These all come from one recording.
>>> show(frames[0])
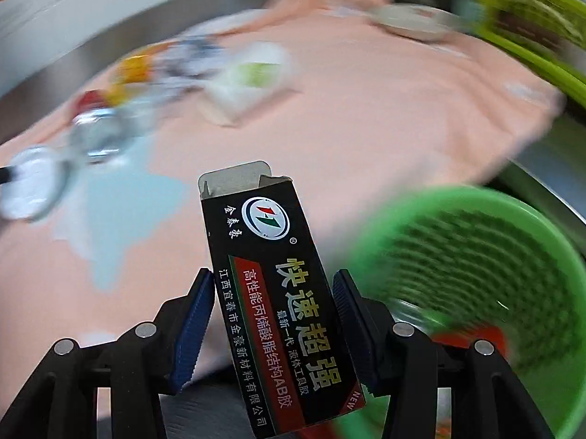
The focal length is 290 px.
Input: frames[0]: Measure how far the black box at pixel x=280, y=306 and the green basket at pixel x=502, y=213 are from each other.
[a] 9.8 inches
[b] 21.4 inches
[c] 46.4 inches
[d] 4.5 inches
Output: [a]
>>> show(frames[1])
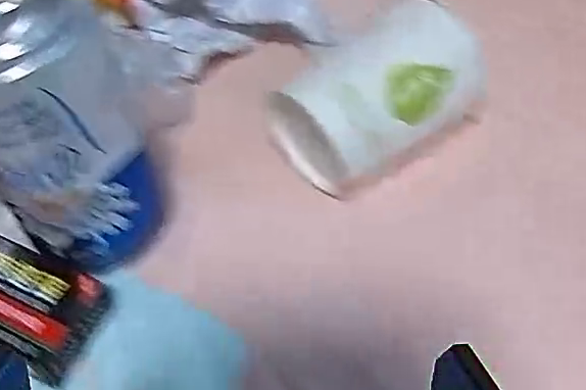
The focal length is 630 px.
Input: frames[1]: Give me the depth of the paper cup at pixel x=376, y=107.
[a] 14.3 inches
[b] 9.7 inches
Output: [b]
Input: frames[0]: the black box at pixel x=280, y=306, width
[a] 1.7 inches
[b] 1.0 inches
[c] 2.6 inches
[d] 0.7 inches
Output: [a]
